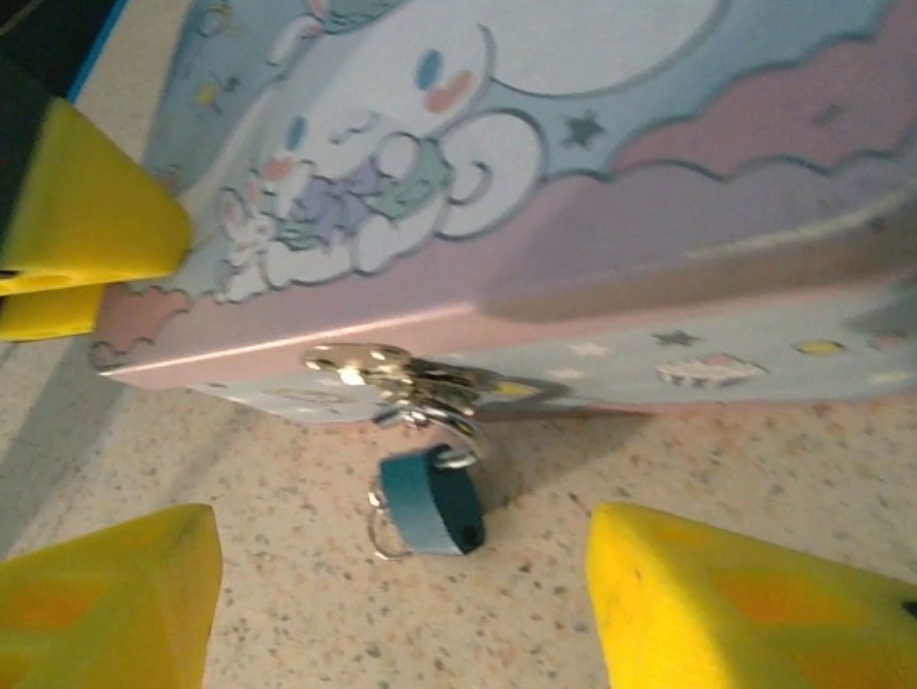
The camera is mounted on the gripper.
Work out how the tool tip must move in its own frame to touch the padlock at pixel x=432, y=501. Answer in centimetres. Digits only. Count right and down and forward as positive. +0.7, +3.3, +4.2
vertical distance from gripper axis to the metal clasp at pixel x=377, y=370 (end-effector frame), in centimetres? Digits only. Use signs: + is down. -0.9
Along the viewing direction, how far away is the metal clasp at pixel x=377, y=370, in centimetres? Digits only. 11.5
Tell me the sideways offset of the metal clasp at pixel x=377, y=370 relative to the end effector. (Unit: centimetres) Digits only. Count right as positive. -0.4
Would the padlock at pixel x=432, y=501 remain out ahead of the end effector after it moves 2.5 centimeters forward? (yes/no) yes
